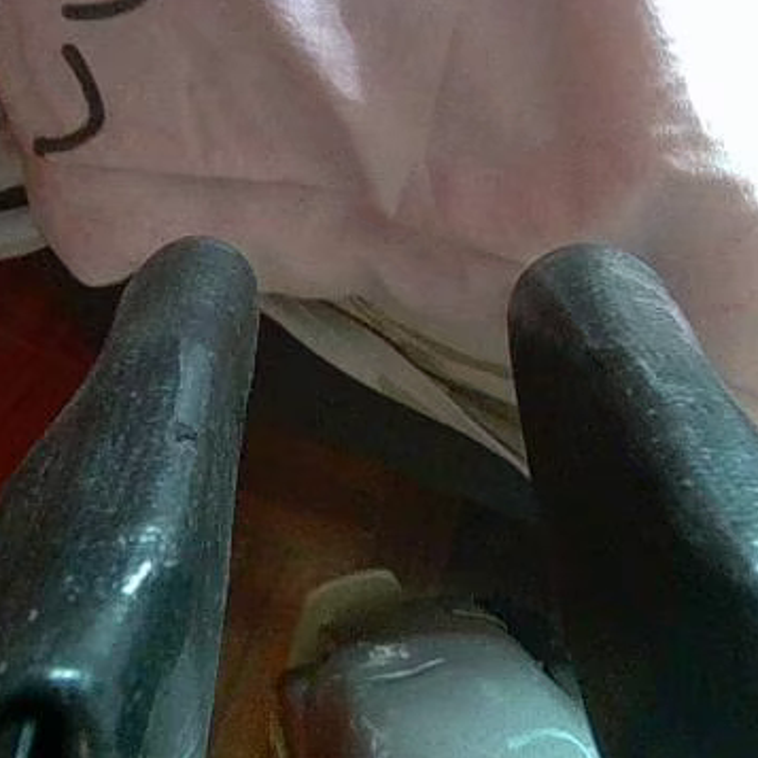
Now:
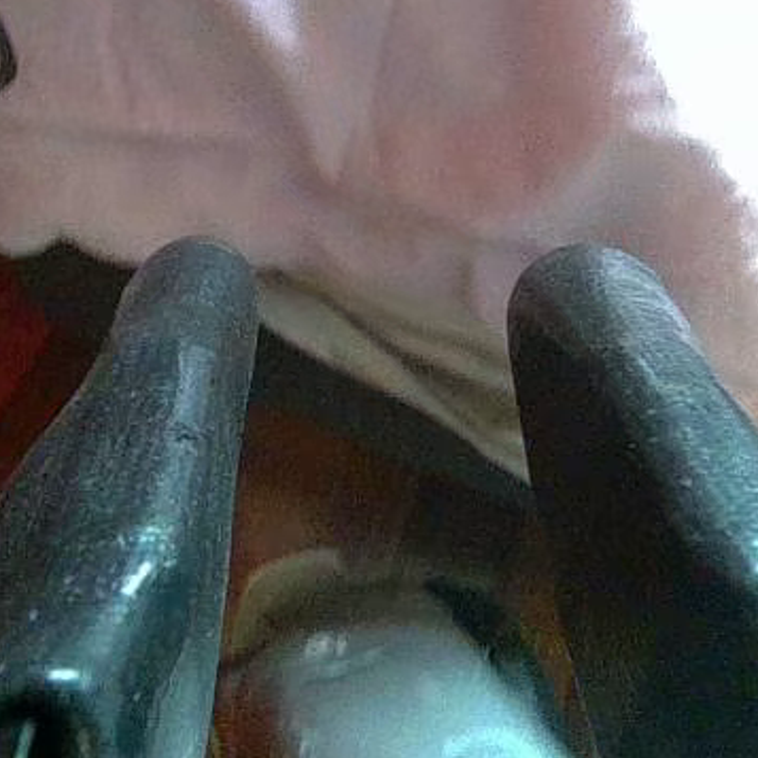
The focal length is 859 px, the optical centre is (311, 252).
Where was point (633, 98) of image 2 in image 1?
[672, 141]
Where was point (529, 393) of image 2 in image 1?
on the gripper
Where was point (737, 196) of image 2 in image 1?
out of view
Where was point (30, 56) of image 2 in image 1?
[116, 107]
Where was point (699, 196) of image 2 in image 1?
[733, 230]
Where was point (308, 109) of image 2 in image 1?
[370, 153]
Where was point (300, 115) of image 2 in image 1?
[362, 159]
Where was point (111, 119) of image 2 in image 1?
[188, 164]
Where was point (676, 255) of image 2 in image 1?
[712, 285]
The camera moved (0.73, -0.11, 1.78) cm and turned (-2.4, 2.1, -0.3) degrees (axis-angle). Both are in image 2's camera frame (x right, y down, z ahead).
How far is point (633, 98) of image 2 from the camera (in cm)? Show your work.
In image 1: (672, 141)
Lens distortion: small
Without the rotation = (672, 141) rotated by (2.4, -2.1, 0.3) degrees = (638, 108)
Shift in y = 108 - 98 = 10 px
Pixels from centre = 108 - 252 = -144 px
Depth = (focal length · move down - pixels from centre · move ahead) / shift = (859 · (-0.11) - (-144) · 1.78) / 10 = (-94.49 - (-256.32)) / 10 = 161.83 / 10 = 16.2 cm
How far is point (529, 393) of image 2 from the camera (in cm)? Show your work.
In image 1: it moves with the camera, so can't triangulate
Estimated depth ≈ 9.9 cm
